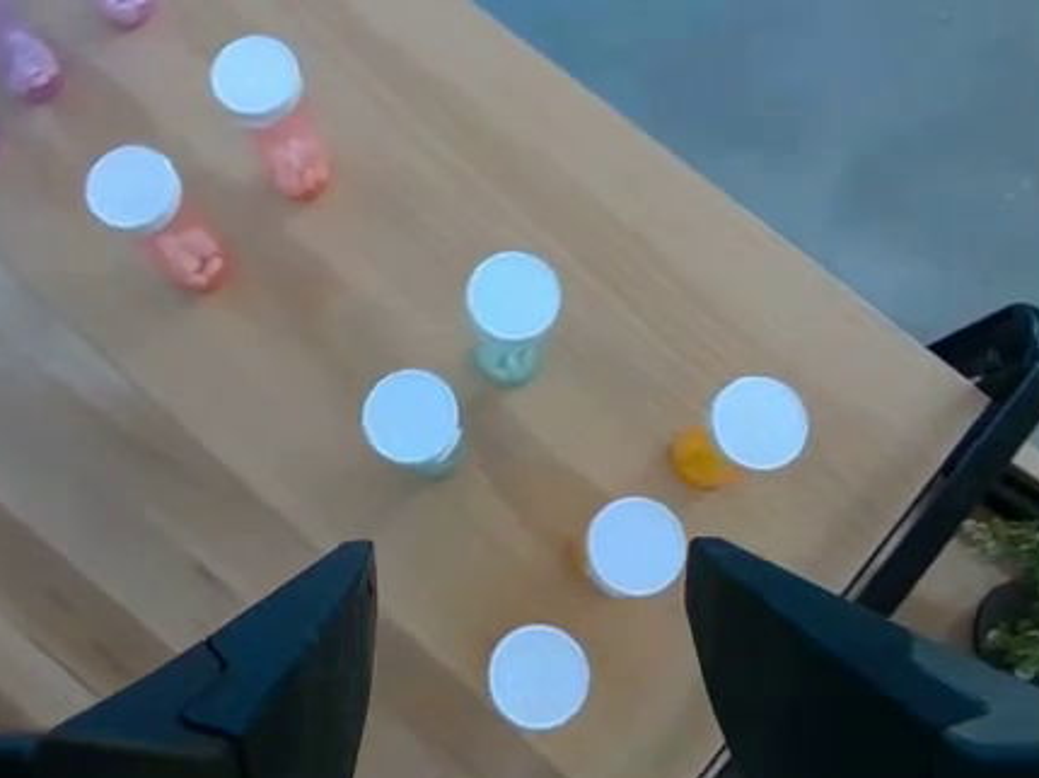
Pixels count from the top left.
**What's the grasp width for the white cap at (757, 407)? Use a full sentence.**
A gripper closing on the white cap at (757, 407) needs an opening of about 2.6 cm.

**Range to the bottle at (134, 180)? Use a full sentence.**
Relative to the camera, the bottle at (134, 180) sits at a depth of 22.9 cm.

